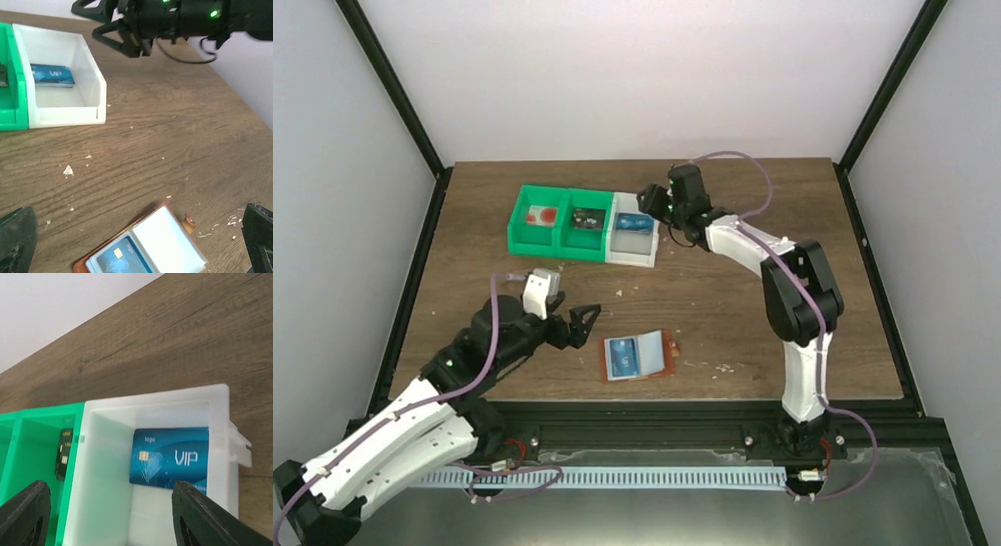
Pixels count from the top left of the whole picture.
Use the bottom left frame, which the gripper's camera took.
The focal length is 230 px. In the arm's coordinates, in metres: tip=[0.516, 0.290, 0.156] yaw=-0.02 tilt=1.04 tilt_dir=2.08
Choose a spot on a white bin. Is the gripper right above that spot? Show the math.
White bin: pixel (219, 398)
Where the gripper would land: (217, 501)
Offset right in the image ≈ 0.036 m
Offset up in the image ≈ 0.055 m
Image right, in the arm's axes = (cos(yaw), sin(yaw)) = (cos(-0.02), sin(-0.02)) = (1.000, -0.020)
Image up, in the arm's axes = (-sin(yaw), cos(yaw)) = (0.020, 1.000)
Move = offset right · image right + offset up · image up = 0.036 · (1.000, -0.020) + 0.055 · (0.020, 1.000) = (0.037, 0.054) m
New position = tip + move = (0.516, 0.290) + (0.037, 0.054) = (0.553, 0.344) m
Length of the move = √(0.037² + 0.054²) = 0.065 m
Lined up (within 0.02 m)? 0.065 ≥ 0.02, so no
